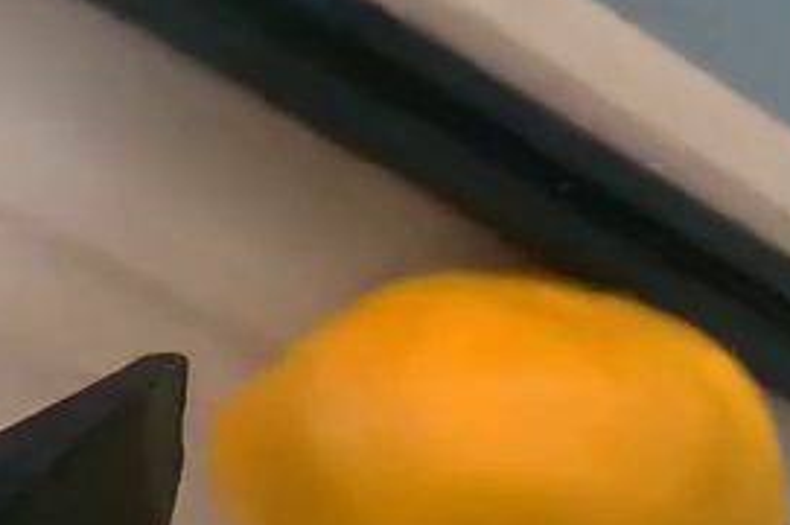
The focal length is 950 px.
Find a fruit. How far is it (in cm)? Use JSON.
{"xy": [508, 485], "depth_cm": 11.3}
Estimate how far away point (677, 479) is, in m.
0.12
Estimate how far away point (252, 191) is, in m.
0.16
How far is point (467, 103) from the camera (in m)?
0.15
